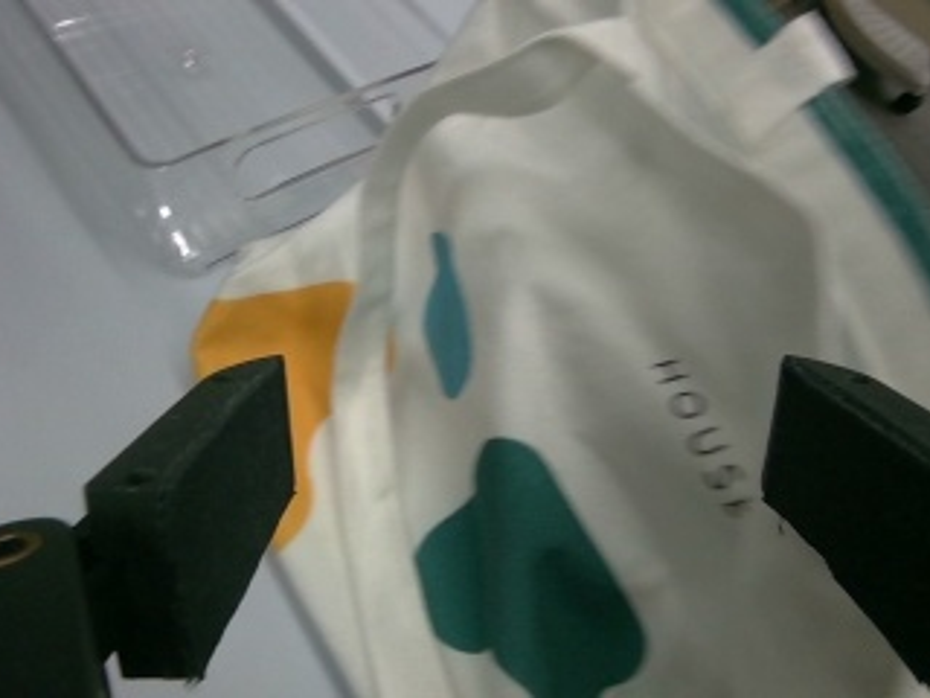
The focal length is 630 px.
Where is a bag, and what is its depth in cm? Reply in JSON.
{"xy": [547, 428], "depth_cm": 20.7}
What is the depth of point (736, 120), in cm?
19.7
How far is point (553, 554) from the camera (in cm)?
20.3
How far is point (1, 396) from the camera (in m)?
0.252
